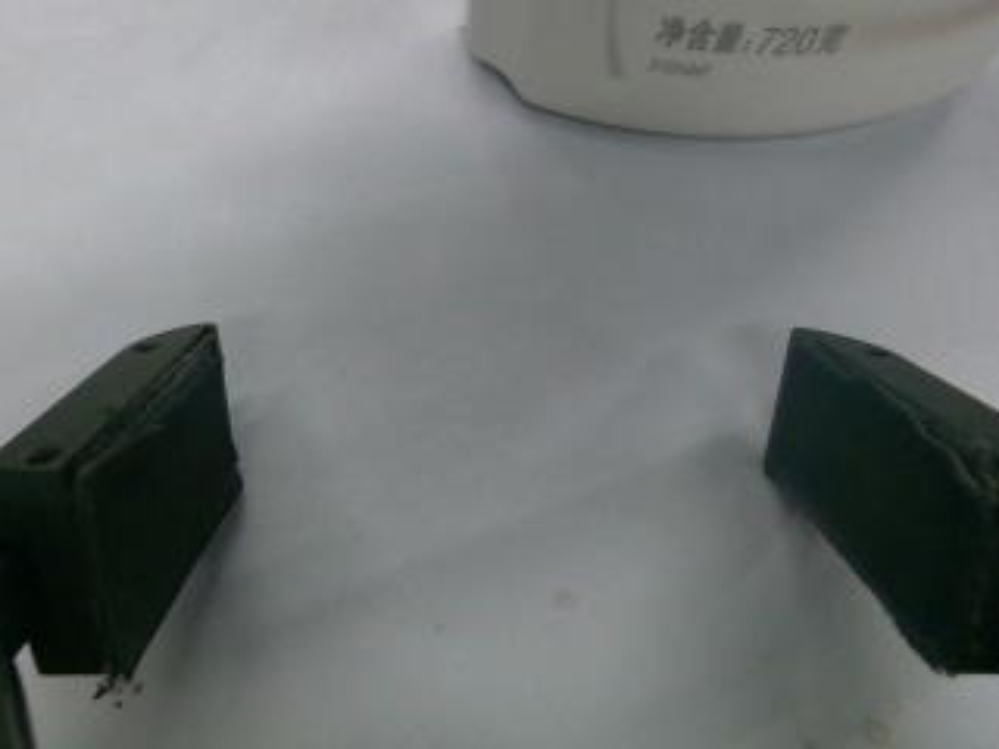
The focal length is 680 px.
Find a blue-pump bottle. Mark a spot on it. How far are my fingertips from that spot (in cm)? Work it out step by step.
Where the fingertips would meet: pixel (489, 345), depth ≈ 10.8 cm
Blue-pump bottle: pixel (735, 60), depth ≈ 10.9 cm
Forward = object depth − fingertip depth = 10.9 − 10.8 = 0.1 cm
Right of the fingertips ≈ 4.0 cm
Down from the fingertips ≈ -4.6 cm
Distance = √(forward² + right² + down²) = √(0.1² + 4.0² + (-4.6)²) = 6.1 cm
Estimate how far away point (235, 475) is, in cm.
10.0
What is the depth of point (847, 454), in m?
0.076
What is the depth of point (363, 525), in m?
0.100
